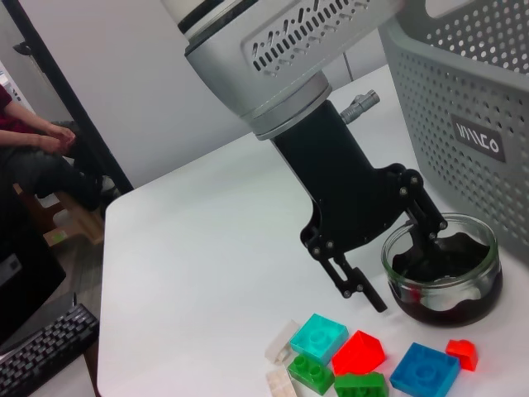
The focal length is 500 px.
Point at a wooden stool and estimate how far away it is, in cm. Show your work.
Position in the image: (87, 223)
Edges: (53, 245), (62, 192)
Size in the image = sqrt((62 - 53)^2 + (245 - 192)^2) = 54 px
Real size: about 23.5 cm
Depth = focal length * real size / size in the image = 500 * 23.5 / 54 = 217.6 cm
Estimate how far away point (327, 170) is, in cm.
30.2
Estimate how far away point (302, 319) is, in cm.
39.3
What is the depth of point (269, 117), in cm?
27.6
